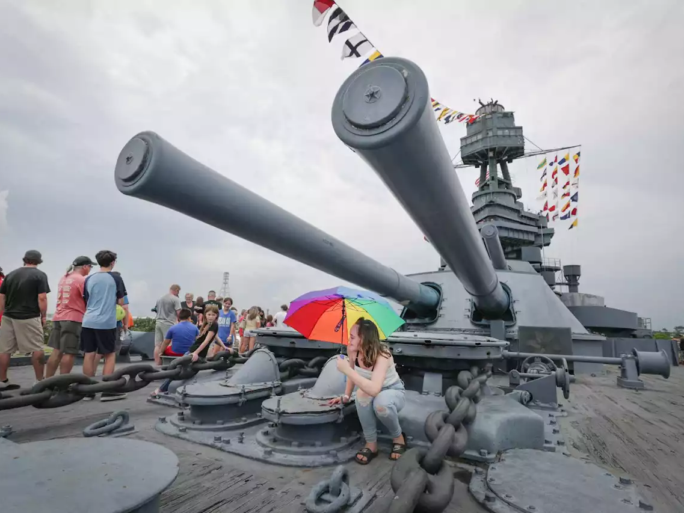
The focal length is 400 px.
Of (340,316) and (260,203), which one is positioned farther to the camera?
(340,316)

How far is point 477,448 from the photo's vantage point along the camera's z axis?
210 centimetres

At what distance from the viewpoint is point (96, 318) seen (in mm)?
3479

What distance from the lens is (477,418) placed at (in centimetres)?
215

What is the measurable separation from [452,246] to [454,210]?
1.55 feet

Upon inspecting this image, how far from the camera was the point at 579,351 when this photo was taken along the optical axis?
5262 millimetres

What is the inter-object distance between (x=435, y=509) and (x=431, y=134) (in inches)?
41.2

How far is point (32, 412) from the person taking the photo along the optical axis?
2.89 m

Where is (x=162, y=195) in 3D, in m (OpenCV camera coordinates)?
(-0.61, -0.21, 1.36)

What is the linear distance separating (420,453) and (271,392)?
171 cm

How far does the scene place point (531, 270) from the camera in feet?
21.8

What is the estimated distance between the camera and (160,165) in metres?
1.28

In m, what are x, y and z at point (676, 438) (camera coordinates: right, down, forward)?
(2.26, 1.22, 2.66)

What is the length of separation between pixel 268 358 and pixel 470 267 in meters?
1.66

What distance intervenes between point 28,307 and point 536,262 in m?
10.6

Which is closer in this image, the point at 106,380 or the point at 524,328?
the point at 106,380

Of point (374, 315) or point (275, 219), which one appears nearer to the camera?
point (275, 219)

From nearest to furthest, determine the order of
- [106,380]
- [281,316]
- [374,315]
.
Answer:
[106,380], [374,315], [281,316]

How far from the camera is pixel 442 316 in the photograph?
5291 millimetres

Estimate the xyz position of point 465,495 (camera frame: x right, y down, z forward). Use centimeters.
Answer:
(52, 99, 164)

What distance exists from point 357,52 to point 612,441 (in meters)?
5.23

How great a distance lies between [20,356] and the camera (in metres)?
5.65

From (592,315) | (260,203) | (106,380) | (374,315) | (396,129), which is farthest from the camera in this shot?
(592,315)
